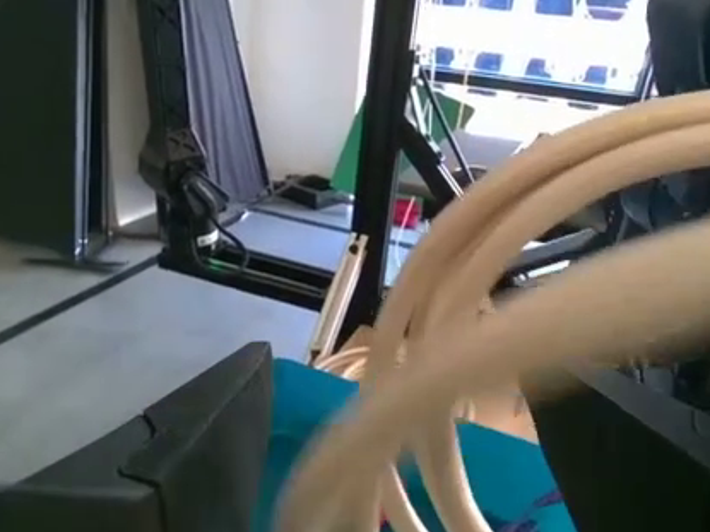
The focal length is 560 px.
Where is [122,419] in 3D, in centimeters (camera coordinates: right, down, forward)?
(-72.2, 47.8, 171.4)

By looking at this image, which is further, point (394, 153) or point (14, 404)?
point (14, 404)

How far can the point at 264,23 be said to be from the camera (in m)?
3.380

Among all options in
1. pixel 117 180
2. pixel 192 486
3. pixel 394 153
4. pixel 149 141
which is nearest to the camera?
pixel 192 486

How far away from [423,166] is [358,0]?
298.7 cm

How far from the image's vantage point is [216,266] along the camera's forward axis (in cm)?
73.6

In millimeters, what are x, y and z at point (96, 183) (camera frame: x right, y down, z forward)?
(-1315, -418, 2821)

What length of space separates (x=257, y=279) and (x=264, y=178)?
10.150 feet

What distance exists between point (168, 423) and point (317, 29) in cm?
355.4

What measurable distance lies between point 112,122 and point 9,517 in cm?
306.3

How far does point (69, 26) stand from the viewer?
2.386 metres

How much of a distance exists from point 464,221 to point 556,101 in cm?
361.7

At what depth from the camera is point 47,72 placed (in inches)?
98.37

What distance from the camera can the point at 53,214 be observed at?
2.767 metres

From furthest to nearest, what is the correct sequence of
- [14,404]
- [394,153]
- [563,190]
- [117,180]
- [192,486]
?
[117,180]
[14,404]
[394,153]
[563,190]
[192,486]

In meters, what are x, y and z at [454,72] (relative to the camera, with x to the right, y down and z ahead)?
(0.625, -1.214, 3.481)

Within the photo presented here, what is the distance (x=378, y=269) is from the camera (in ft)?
2.056

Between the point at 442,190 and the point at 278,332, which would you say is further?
the point at 278,332

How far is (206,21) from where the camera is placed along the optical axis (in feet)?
9.564

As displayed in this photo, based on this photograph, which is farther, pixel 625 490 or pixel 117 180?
pixel 117 180

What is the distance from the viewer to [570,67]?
3311mm

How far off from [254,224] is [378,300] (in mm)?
2682

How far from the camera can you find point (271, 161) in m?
3.724
